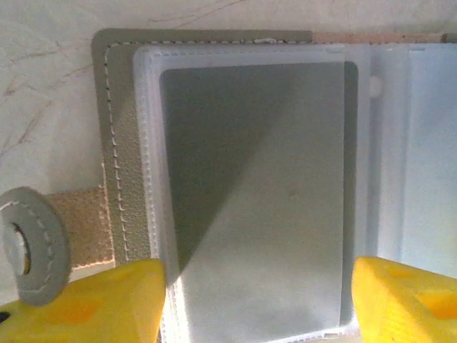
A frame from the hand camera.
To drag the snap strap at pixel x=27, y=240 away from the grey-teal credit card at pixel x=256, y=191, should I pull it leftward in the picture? yes
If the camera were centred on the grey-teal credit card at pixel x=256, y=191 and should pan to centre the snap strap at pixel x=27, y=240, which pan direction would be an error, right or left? right
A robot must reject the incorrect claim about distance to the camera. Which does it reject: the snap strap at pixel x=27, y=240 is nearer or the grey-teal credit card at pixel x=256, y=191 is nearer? the grey-teal credit card is nearer
